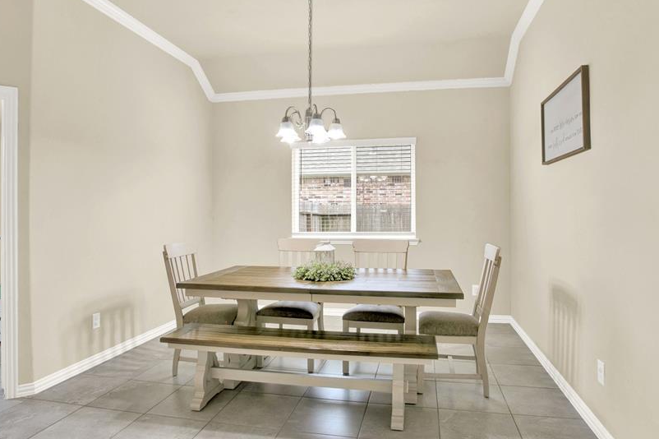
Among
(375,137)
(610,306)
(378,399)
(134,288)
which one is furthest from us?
(375,137)

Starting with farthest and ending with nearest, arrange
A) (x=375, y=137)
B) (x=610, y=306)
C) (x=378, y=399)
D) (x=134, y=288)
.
(x=375, y=137) > (x=134, y=288) > (x=378, y=399) > (x=610, y=306)

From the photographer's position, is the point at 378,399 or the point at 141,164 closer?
the point at 378,399

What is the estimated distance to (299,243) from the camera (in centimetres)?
376

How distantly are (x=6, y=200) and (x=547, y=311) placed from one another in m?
3.80

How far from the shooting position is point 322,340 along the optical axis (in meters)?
2.42

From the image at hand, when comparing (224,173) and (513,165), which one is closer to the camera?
(513,165)

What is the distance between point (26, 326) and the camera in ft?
8.84

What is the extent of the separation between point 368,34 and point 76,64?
2403mm

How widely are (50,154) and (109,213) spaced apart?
2.21 feet

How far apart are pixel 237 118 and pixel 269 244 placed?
5.13ft

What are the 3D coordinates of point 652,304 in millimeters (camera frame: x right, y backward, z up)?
(1323, -1580, -348)

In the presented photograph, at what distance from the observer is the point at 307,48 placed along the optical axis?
4.03m

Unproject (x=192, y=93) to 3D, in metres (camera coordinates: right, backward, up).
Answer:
(-1.51, -4.48, 1.40)

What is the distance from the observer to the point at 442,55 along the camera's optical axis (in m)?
3.98

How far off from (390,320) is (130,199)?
97.4 inches

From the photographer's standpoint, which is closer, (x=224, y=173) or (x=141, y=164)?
(x=141, y=164)

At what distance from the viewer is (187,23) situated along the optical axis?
359cm

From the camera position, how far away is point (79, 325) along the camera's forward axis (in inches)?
121

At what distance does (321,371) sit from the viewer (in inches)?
119

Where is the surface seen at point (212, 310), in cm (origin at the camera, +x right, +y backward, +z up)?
(-87, -302, -68)

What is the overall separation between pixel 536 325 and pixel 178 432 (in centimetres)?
276

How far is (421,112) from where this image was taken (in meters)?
4.38
